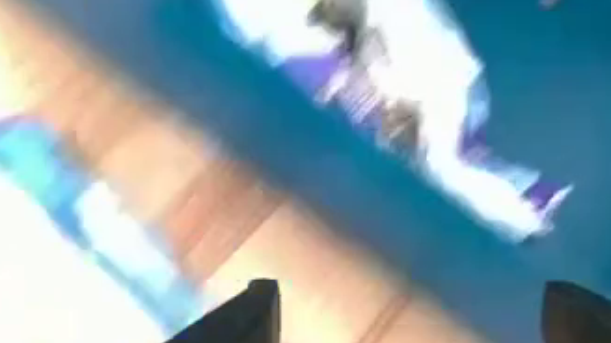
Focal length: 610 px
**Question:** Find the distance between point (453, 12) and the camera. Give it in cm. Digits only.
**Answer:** 22.2

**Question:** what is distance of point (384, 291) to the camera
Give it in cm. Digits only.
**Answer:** 16.8

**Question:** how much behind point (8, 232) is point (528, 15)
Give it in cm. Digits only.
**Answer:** 6.7

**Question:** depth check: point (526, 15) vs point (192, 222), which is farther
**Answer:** point (526, 15)

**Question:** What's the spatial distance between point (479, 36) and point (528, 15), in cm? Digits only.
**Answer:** 2.5

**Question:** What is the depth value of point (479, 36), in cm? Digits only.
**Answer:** 21.9

